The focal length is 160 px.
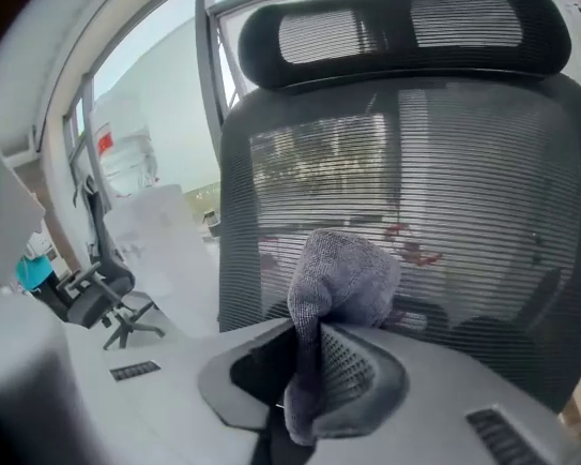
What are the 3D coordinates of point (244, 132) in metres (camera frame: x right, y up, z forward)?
(-0.071, 0.149, 0.220)

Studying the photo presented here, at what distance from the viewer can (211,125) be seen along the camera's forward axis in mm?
829

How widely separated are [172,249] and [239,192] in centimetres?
65.6

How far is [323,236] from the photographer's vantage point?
10.3 cm

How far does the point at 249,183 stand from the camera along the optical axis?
0.219 metres

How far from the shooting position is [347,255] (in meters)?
0.097

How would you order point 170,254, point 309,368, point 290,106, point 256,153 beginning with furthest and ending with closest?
point 170,254
point 256,153
point 290,106
point 309,368

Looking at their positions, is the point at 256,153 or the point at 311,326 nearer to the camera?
the point at 311,326

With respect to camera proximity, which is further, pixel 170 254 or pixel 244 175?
pixel 170 254

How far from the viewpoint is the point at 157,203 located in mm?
599

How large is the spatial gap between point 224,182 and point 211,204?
1095 mm

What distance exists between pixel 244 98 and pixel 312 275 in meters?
0.280

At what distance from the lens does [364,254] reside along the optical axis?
97mm

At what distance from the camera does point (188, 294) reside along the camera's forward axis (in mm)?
714

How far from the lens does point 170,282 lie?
63.5 centimetres

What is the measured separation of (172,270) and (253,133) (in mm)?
723

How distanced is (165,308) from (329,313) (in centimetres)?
83.1

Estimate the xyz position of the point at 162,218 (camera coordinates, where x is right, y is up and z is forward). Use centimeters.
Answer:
(-56.1, 6.5, 62.2)

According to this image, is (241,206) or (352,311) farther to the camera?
(241,206)

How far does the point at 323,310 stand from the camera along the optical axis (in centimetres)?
9.2

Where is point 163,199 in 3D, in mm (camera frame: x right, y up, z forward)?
(-561, 144, 624)

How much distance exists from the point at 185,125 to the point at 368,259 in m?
1.346

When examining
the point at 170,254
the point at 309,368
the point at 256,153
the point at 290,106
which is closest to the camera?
the point at 309,368
